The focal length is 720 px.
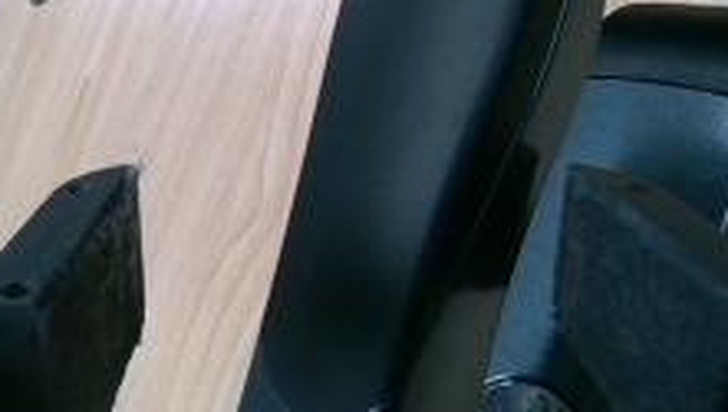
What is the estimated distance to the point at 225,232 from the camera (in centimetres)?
26.7

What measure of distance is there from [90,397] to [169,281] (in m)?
0.205

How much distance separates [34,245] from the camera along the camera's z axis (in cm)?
7.7

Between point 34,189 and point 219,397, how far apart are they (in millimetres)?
189

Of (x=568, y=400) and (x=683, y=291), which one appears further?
(x=568, y=400)

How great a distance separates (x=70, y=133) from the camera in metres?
0.358

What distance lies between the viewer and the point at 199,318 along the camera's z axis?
0.264 meters

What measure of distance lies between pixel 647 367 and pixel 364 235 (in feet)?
0.125

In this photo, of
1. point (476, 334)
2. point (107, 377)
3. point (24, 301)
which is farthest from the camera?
point (476, 334)

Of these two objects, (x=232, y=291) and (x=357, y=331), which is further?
(x=232, y=291)

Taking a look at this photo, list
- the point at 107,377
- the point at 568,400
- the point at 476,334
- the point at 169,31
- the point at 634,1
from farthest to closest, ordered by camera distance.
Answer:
the point at 169,31
the point at 634,1
the point at 568,400
the point at 476,334
the point at 107,377

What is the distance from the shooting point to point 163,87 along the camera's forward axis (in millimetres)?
317

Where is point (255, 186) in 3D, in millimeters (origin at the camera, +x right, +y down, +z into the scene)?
(-41, -7, 263)

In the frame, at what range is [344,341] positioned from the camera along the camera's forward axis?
0.333 ft

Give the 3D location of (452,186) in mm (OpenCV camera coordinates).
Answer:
(11, -3, 95)

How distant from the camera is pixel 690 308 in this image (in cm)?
7.8

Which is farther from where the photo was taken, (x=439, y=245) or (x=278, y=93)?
(x=278, y=93)

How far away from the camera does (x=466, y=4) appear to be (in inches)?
3.85

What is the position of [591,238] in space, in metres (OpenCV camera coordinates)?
(0.029, 0.004, 0.098)

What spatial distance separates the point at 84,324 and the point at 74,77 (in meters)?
0.331

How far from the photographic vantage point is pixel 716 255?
7.9 centimetres

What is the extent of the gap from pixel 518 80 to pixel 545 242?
8.9cm

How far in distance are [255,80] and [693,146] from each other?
0.166m
